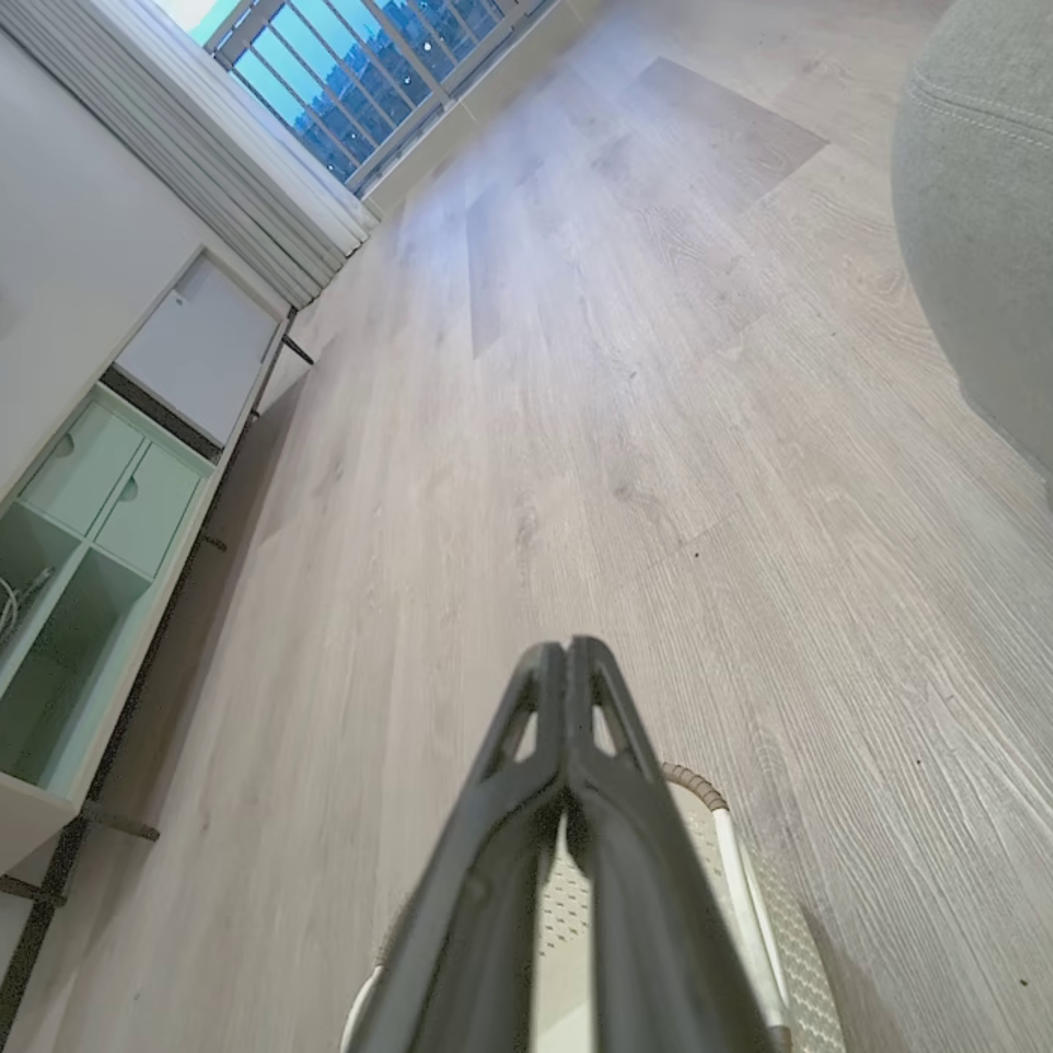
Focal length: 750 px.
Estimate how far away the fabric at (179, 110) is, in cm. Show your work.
Real size ≈ 51.7 cm
Endpoints: (137, 155), (219, 69)
Size in pixels = √((219 - 137)² + (155 - 69)²) = 119 px
Distance from the camera = focal length × real size / size in pixels = 750 × 51.7 / 119 = 325.8 cm
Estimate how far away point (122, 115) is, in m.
3.086
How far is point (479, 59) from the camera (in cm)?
361.3
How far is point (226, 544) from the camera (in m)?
2.160
